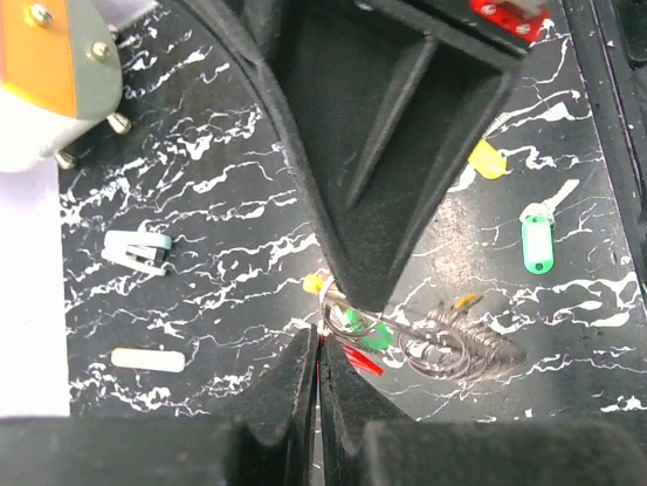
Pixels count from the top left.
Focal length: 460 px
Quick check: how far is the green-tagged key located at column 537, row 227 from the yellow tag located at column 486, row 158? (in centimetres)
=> about 7.7 cm
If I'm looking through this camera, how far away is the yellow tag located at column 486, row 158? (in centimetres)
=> about 40.3 cm
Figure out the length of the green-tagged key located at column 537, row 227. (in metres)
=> about 0.049 m
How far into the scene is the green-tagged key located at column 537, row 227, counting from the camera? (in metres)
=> about 0.377 m
